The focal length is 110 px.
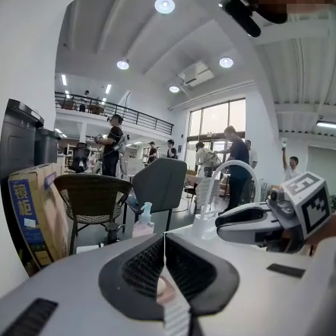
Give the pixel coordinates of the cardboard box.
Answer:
(30, 212)

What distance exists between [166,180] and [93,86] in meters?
6.128

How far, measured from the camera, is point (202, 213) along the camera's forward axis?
446mm

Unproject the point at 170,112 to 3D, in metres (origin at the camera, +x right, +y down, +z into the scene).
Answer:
(0.187, -3.391, 6.666)

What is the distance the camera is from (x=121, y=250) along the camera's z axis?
0.212ft

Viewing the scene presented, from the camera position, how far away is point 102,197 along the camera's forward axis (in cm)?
57.2

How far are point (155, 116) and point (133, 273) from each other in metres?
6.836

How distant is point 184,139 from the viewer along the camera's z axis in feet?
20.887

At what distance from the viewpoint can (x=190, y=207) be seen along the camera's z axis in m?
2.371

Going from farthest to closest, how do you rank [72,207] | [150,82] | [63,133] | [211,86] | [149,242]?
[150,82], [211,86], [63,133], [72,207], [149,242]

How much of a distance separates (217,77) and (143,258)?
645.6cm

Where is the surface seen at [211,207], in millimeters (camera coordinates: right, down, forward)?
(896, 813, 2223)

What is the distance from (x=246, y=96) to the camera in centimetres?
388.1

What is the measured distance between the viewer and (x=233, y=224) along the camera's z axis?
0.161 m

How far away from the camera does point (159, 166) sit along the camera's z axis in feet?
2.381

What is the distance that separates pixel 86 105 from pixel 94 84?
108.0 centimetres

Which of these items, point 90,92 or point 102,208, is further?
point 90,92
